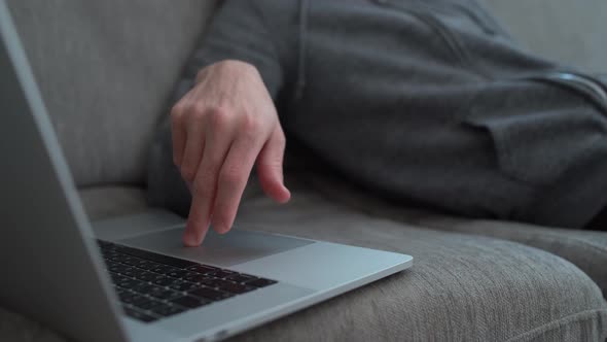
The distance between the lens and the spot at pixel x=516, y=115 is 86.1 centimetres.
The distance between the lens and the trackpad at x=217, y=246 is 64.9 centimetres.
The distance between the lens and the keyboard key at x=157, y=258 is 62.6 centimetres.
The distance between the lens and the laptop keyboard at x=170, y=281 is 56.1 centimetres.
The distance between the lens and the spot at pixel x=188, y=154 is 65.4 centimetres.
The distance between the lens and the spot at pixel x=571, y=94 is 84.6 centimetres.
